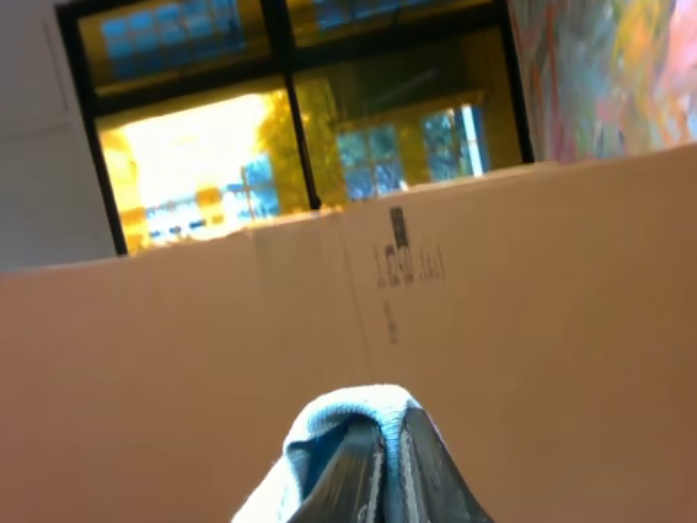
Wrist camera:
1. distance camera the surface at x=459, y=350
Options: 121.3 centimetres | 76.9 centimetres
76.9 centimetres
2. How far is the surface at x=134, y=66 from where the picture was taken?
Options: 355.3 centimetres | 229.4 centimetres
355.3 centimetres
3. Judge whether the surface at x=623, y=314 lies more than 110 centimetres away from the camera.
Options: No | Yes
No
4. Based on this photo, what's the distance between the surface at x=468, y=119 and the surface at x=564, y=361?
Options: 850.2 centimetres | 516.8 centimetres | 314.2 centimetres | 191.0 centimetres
314.2 centimetres
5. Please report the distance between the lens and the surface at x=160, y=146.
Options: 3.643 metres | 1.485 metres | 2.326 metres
3.643 metres
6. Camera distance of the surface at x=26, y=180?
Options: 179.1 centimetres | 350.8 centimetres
350.8 centimetres
